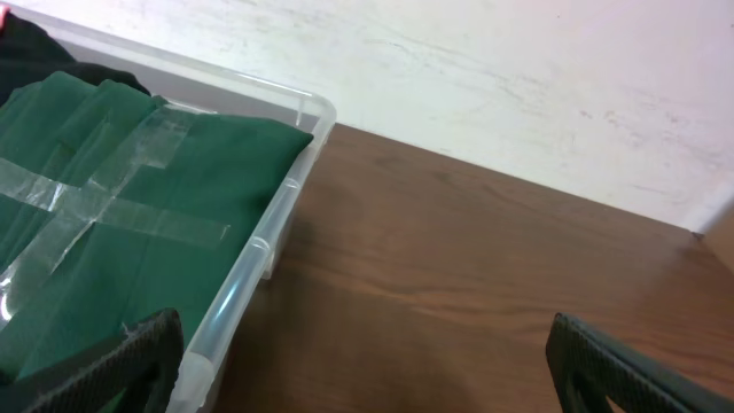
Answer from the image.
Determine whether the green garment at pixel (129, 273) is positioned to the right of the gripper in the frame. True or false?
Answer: False.
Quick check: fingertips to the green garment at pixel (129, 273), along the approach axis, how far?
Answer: Around 4.9 centimeters.
